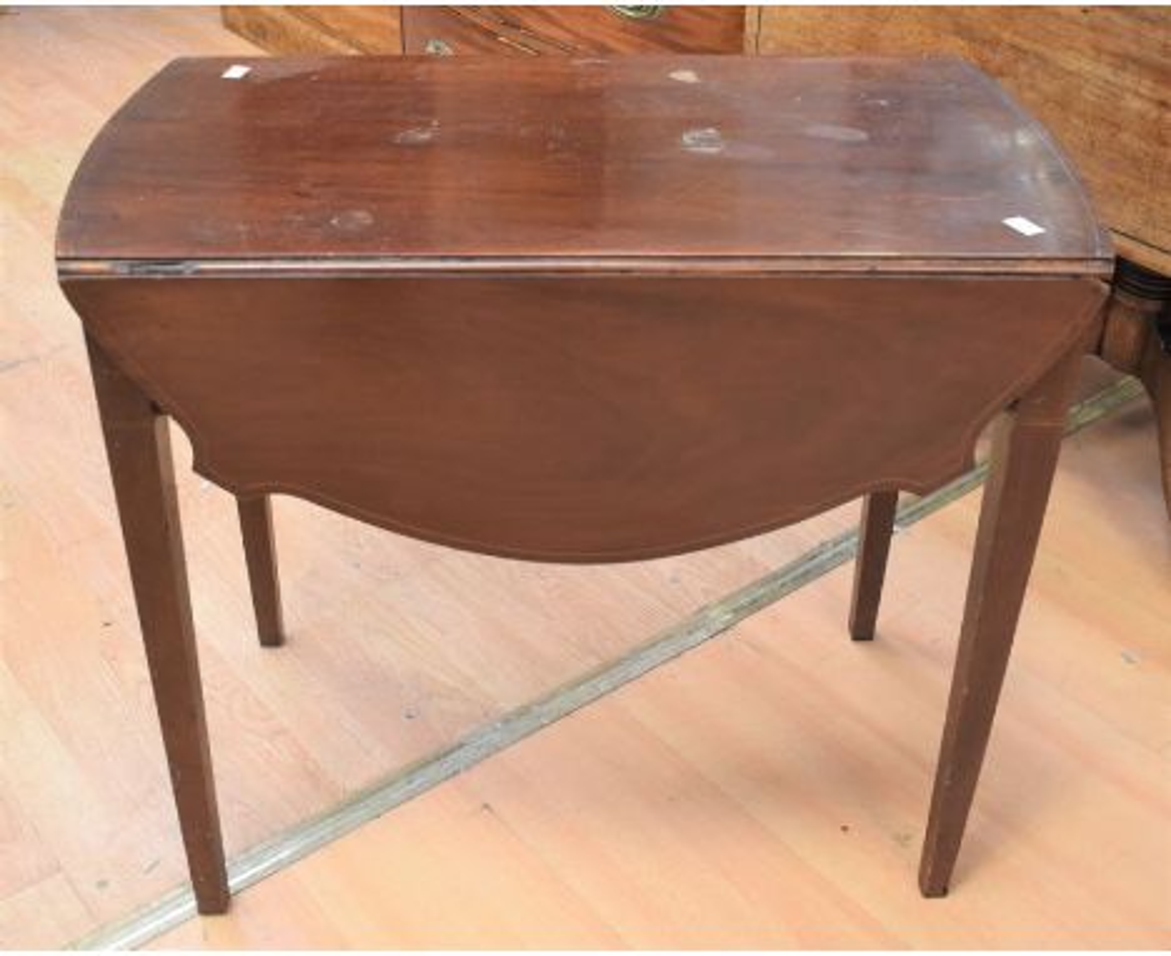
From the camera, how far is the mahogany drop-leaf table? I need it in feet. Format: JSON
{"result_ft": 5.6}

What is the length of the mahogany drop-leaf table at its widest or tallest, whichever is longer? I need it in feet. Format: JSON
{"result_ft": 2.6}

